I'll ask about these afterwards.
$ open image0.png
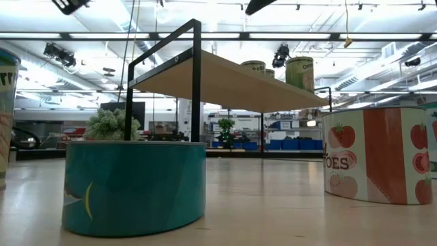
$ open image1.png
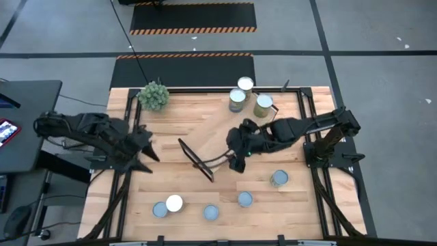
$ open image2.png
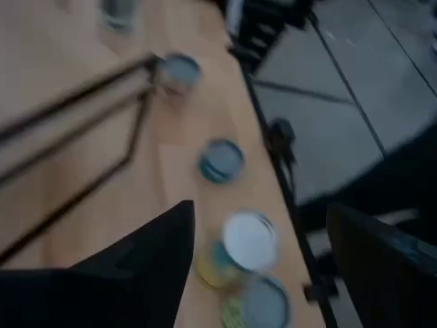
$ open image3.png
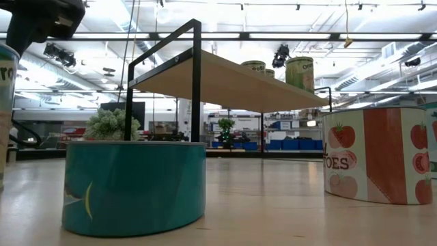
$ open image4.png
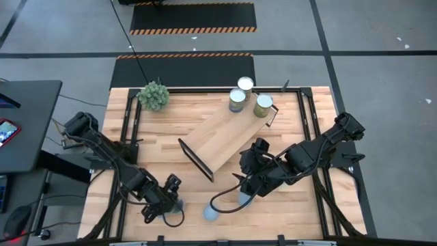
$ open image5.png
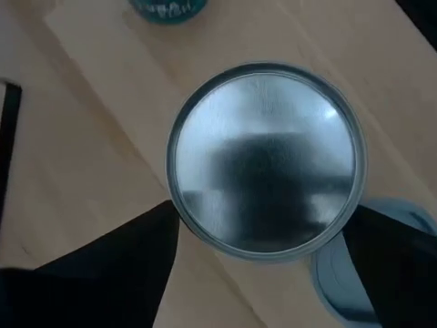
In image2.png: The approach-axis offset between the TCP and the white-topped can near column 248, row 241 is 16 cm.
